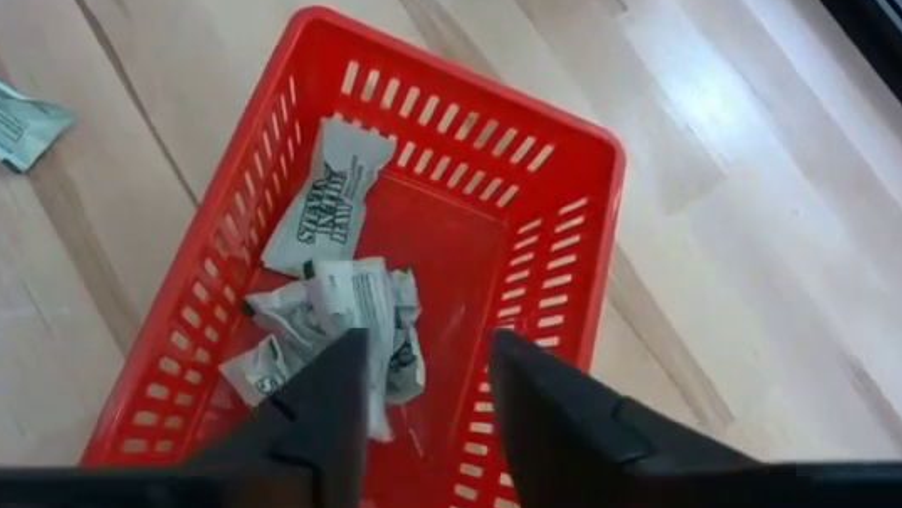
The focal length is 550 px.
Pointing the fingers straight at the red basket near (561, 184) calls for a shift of 4.9 cm to the right and 1.5 cm up.
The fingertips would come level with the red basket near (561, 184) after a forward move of 9.6 cm.
